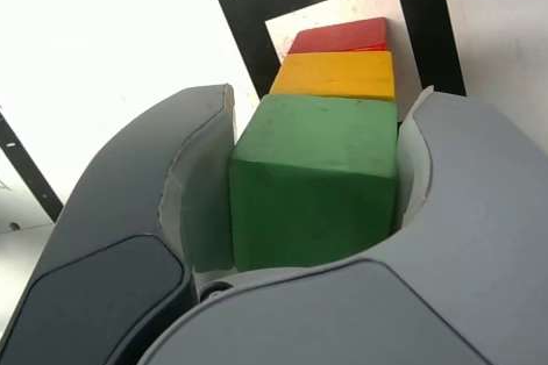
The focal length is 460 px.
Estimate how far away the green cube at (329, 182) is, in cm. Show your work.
Actual span ≈ 3.8 cm
Opposite edges: (230, 182), (396, 182)
Span in the image = 396 - 230 = 166 px
Depth = focal length · actual span / span in the image = 460 · 3.8 / 166 = 10.5 cm
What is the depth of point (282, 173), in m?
0.10
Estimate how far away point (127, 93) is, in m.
0.26
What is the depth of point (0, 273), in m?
0.39
